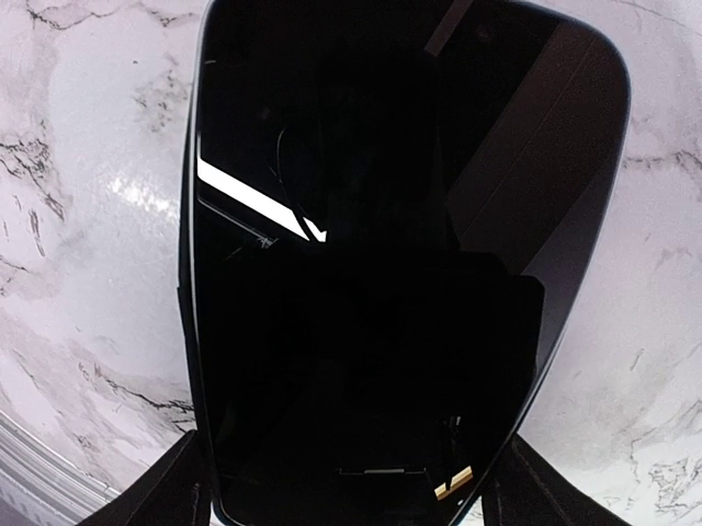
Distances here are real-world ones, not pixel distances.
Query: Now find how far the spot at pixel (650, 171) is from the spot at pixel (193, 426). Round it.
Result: 14 centimeters
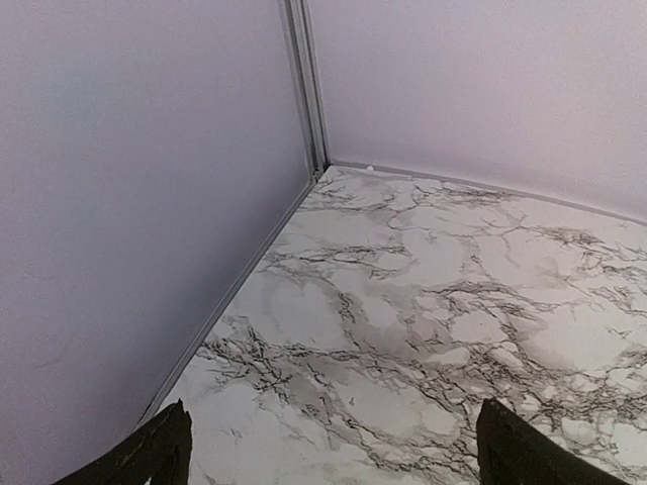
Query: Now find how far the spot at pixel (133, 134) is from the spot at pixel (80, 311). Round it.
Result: 17 centimeters
